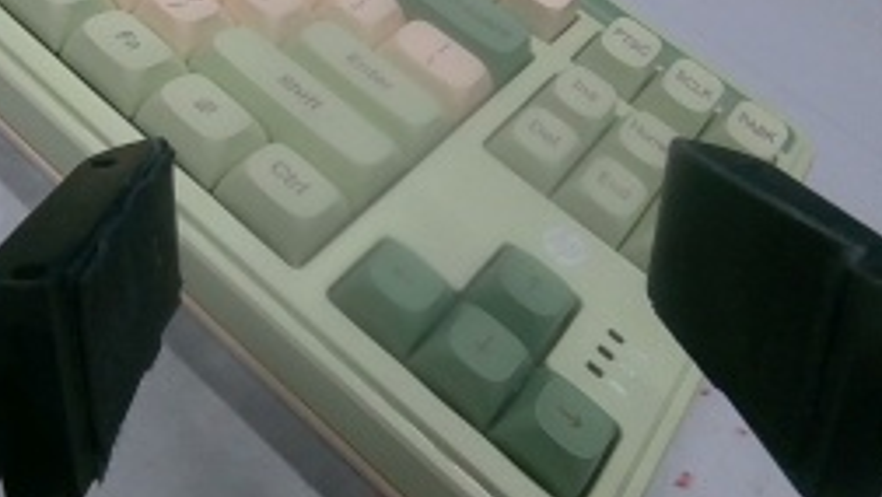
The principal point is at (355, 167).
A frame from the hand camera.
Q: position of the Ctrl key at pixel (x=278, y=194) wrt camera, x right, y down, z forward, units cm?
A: (-1.5, 0.5, 14.6)
